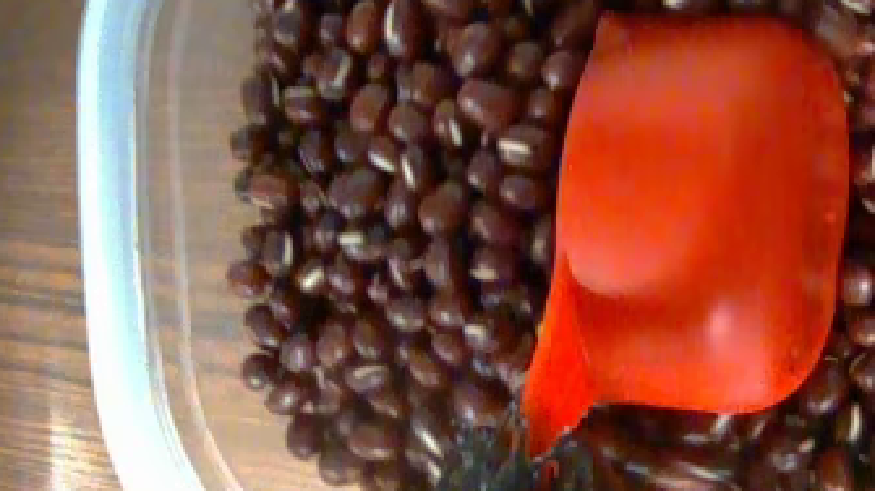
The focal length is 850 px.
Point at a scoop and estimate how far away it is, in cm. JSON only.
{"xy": [703, 142], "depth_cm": 10.1}
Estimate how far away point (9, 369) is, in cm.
23.4
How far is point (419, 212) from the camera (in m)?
0.12
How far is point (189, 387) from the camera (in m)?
0.12
